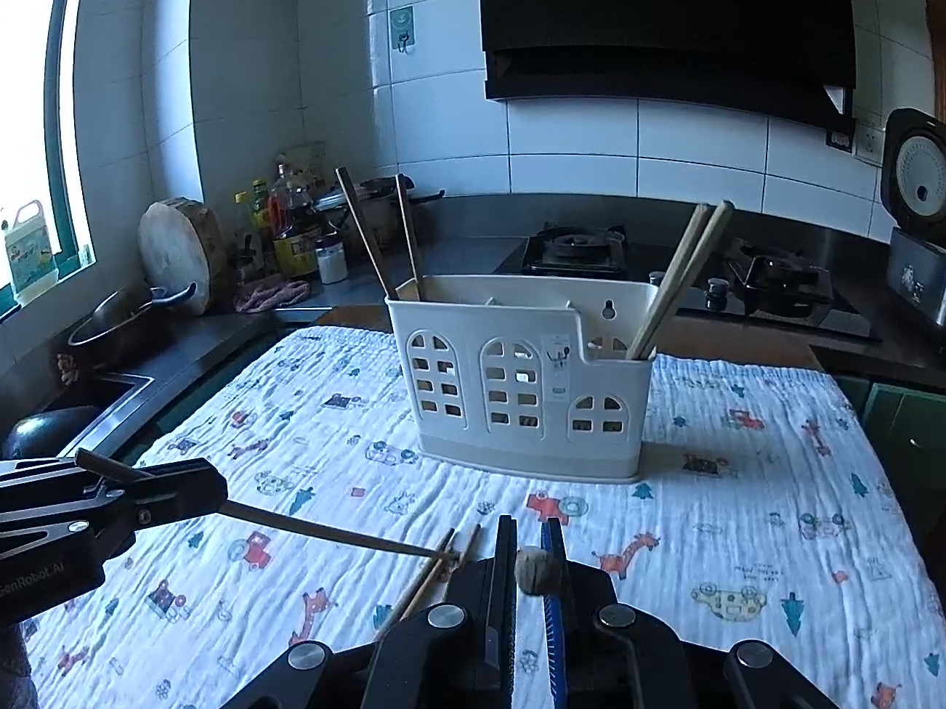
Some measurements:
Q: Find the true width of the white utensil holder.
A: approximately 0.184 m
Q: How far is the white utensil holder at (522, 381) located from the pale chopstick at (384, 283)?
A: approximately 0.124 m
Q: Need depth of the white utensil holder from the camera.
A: approximately 0.312 m
